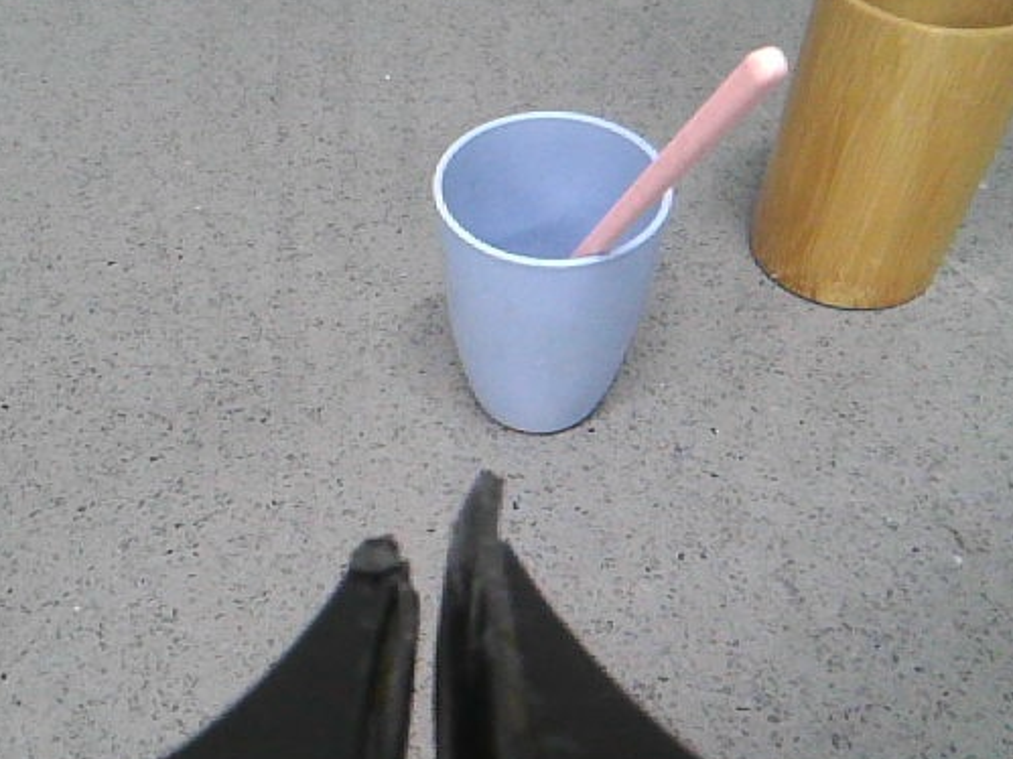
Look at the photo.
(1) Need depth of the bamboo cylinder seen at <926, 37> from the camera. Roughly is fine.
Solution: About 33 cm
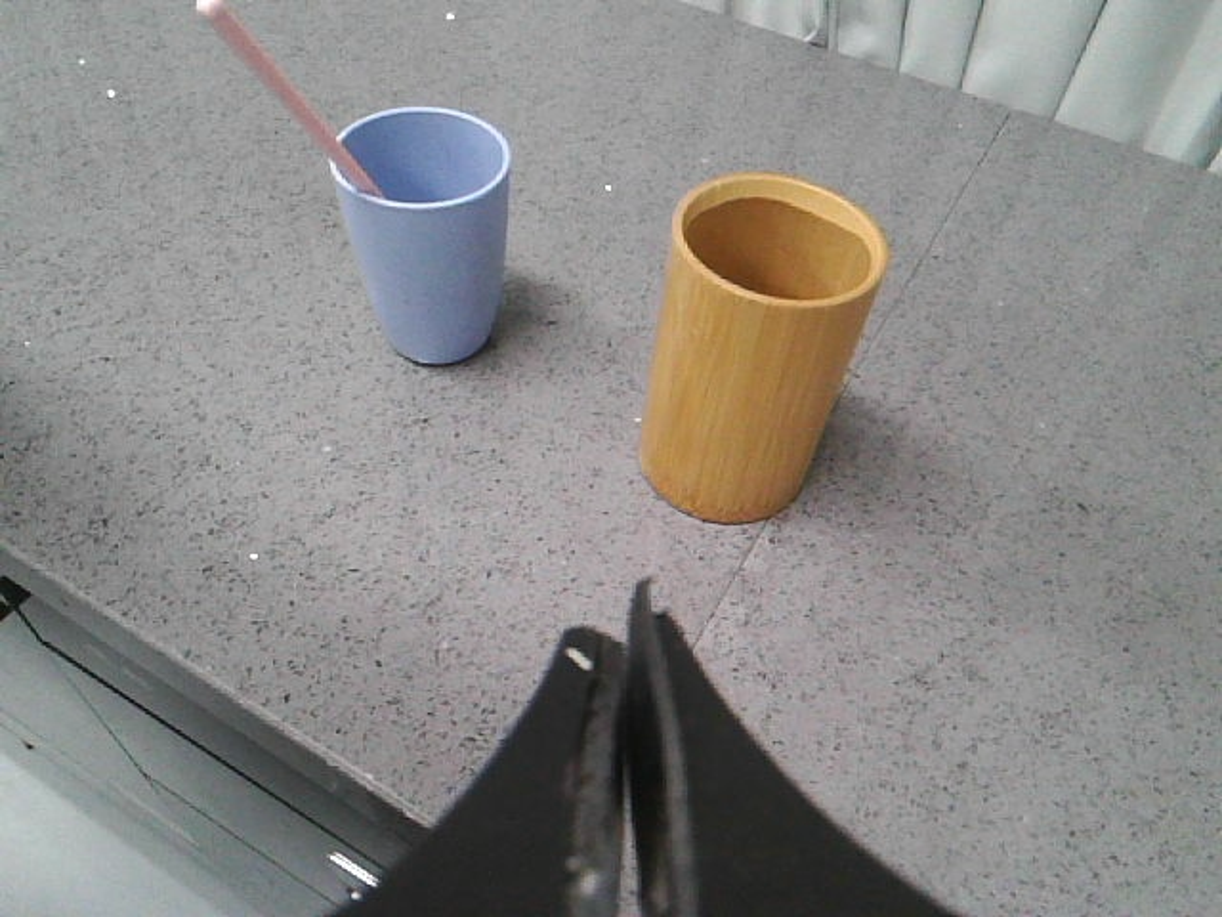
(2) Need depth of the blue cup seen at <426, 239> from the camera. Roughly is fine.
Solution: About 40 cm
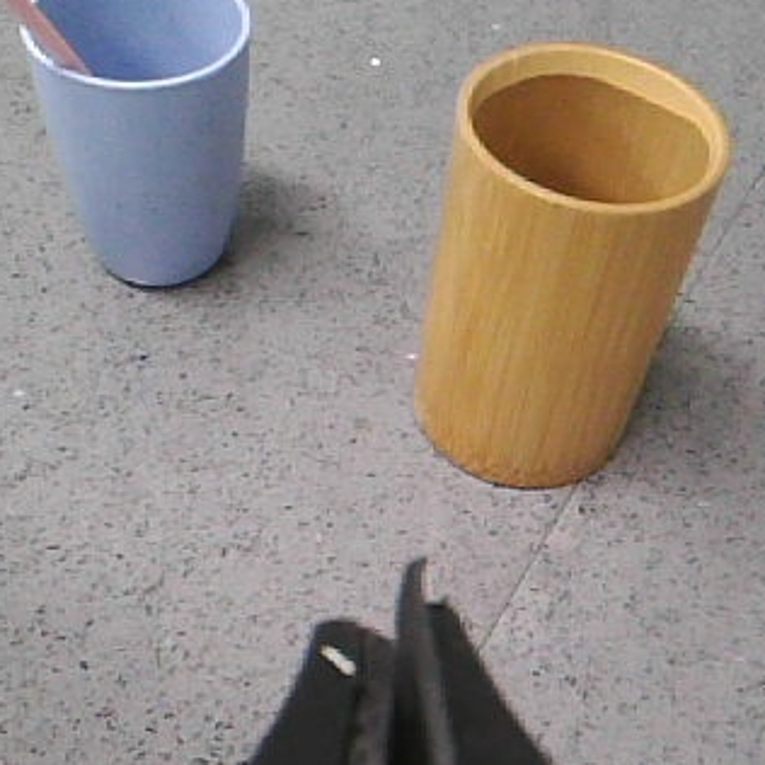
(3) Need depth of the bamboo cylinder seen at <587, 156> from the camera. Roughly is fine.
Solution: About 40 cm
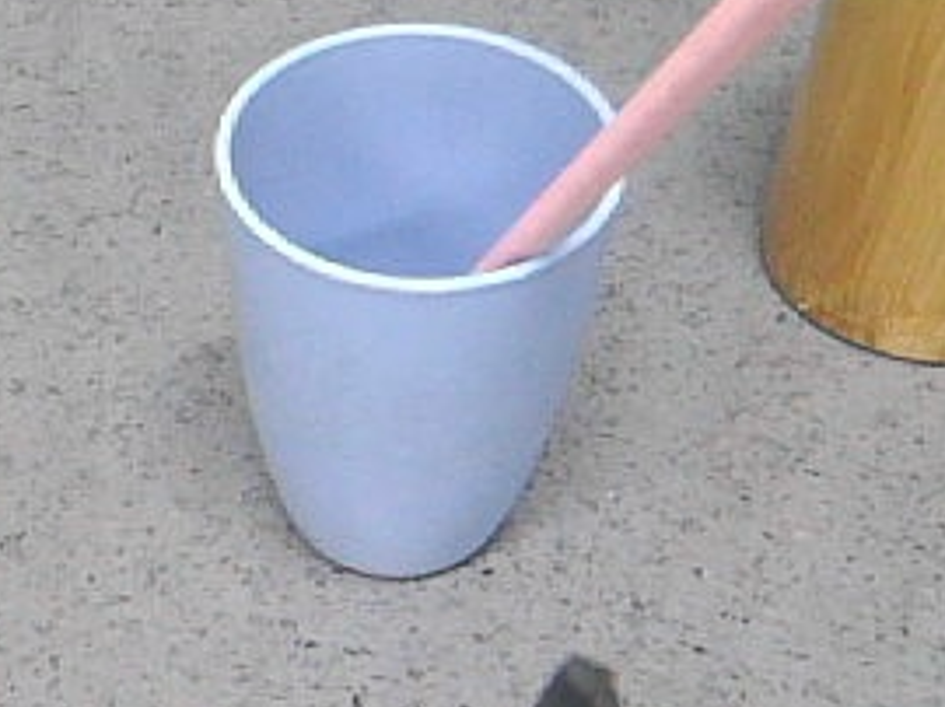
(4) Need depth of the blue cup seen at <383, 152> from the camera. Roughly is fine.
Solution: About 37 cm
